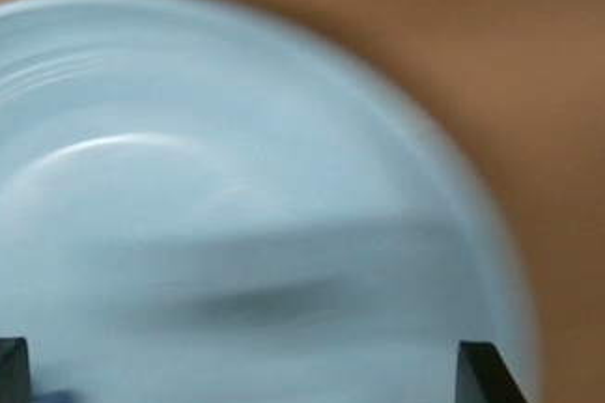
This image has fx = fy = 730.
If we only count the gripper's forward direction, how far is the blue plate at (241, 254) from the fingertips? 1.4 inches.
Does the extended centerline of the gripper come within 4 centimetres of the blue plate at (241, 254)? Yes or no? Yes.
